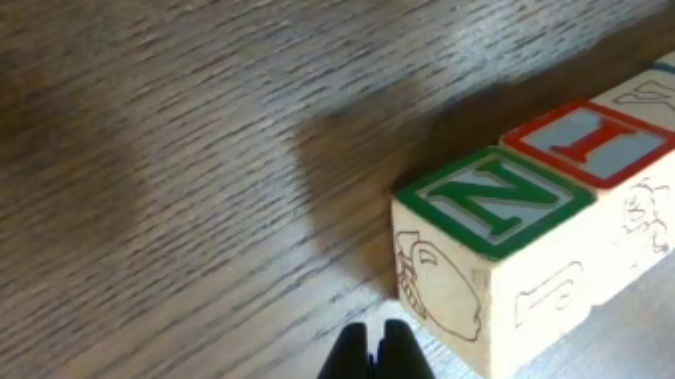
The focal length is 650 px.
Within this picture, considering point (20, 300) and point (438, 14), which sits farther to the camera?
point (438, 14)

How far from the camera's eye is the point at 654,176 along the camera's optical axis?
0.129m

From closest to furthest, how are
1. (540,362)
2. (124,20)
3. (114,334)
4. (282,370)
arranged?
(124,20), (114,334), (282,370), (540,362)

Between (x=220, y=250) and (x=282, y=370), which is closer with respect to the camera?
(x=220, y=250)

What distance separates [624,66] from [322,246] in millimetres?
93

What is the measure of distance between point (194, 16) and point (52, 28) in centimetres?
1.9

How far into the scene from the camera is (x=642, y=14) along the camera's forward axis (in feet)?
0.512

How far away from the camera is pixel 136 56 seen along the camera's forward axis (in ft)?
0.305

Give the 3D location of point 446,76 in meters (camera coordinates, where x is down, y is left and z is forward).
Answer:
(-0.023, -0.022, 0.128)

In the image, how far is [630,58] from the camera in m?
0.160

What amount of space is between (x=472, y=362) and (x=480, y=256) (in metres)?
0.027

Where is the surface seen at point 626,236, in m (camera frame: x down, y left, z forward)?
(0.010, -0.060, 0.132)

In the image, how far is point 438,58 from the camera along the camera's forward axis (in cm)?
12.4

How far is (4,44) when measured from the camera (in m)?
0.083

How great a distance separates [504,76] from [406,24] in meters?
0.032

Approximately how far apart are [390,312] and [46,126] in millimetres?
85

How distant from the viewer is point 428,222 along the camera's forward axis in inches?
4.82

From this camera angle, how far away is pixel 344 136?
4.70 inches

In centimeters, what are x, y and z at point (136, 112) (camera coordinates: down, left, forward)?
(-1.1, 2.9, 9.6)

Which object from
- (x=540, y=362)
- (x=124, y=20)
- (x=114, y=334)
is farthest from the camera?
(x=540, y=362)

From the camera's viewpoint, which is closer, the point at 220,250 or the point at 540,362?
the point at 220,250

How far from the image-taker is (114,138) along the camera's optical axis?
0.316 ft

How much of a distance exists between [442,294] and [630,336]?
0.133 m
